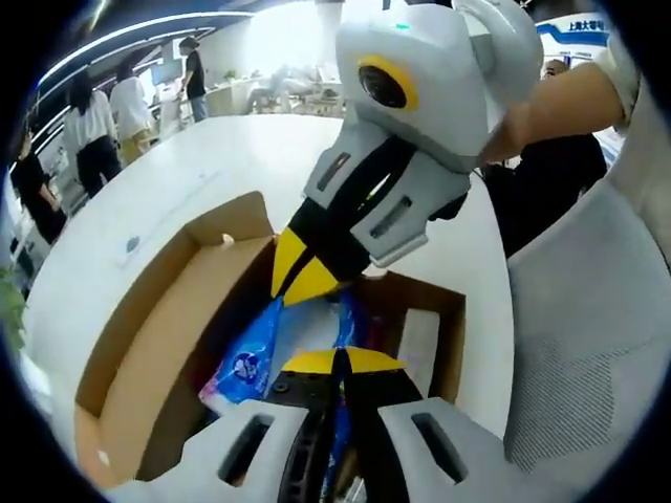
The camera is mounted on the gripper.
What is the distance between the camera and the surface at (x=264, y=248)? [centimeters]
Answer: 15.7 centimeters or so.
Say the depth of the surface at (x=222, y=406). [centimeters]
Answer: The camera is 9.3 centimeters from the surface at (x=222, y=406).
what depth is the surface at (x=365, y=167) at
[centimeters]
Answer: The surface at (x=365, y=167) sits about 11.7 centimeters away.
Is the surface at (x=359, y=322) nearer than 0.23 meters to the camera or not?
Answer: Yes
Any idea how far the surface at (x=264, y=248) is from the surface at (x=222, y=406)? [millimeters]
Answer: roughly 115 millimeters
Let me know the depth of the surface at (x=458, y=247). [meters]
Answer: It's 0.291 meters away.
